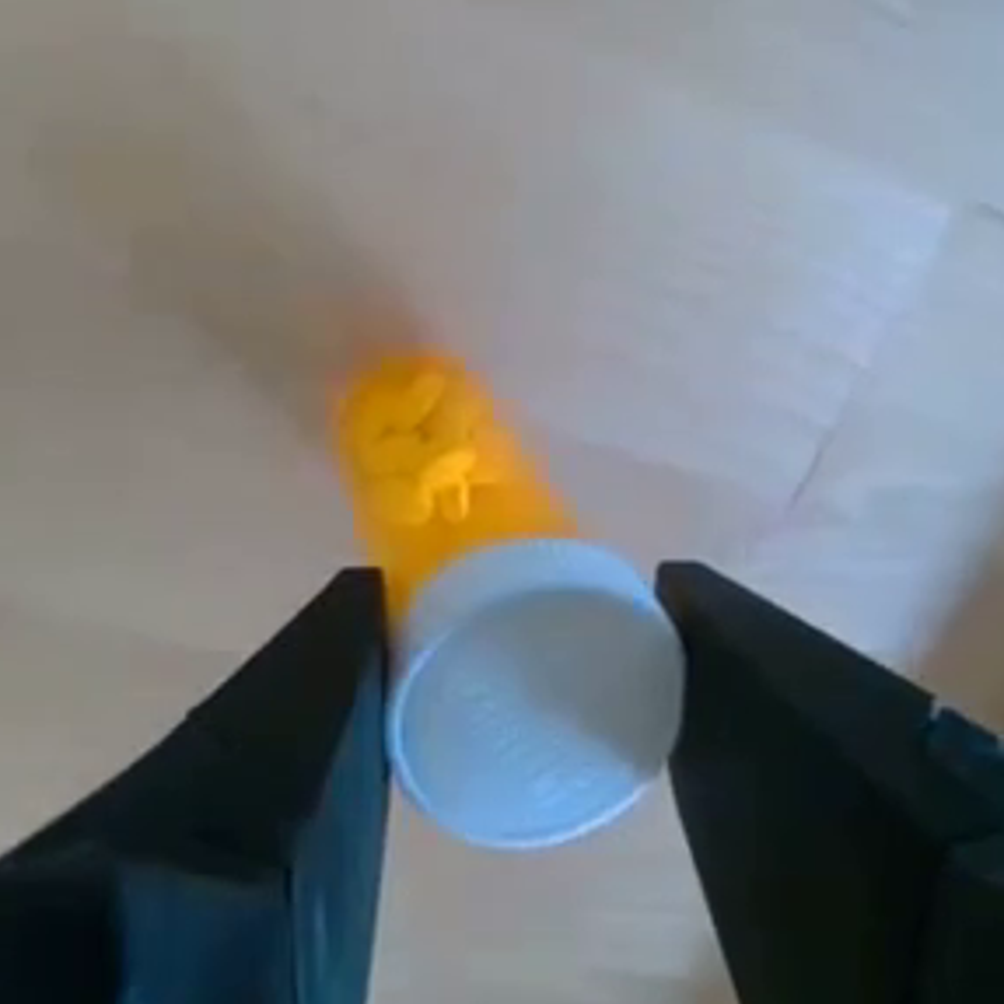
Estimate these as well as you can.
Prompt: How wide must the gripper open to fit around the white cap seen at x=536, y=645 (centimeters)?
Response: approximately 2.3 centimeters

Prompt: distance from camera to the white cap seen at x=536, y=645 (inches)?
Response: approximately 3.4 inches

